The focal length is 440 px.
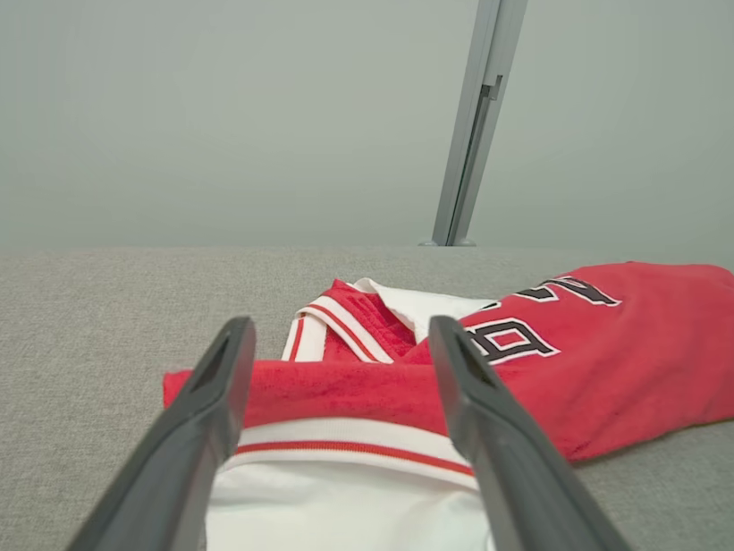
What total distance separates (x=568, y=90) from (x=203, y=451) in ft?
2.54

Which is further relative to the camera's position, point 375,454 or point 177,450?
point 375,454

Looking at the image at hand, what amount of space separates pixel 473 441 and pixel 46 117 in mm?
715

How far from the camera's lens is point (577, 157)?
0.75 metres

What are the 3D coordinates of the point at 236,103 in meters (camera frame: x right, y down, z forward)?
(-0.181, -0.239, 0.614)

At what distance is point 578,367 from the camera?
8.61 inches

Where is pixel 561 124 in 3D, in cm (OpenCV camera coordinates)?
(31.0, -24.1, 72.0)

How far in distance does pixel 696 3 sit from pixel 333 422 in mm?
827

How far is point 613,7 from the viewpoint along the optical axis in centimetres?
64.2

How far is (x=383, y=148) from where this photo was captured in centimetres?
68.4

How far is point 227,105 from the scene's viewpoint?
613mm

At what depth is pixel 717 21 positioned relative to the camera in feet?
2.20

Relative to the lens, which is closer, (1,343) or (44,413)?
(44,413)

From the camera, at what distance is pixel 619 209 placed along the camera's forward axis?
81.6 cm

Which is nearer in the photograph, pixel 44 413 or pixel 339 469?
pixel 339 469

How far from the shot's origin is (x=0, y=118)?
566mm

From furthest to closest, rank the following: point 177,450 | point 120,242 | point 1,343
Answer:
point 120,242, point 1,343, point 177,450

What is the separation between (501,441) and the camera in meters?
0.07

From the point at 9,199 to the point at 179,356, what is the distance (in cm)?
56.7

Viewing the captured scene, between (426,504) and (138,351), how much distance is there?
191mm

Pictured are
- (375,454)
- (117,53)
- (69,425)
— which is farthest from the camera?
(117,53)

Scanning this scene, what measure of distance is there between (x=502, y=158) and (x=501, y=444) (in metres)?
0.73

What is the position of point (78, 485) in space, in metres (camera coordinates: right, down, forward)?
(-0.128, 0.093, 0.182)
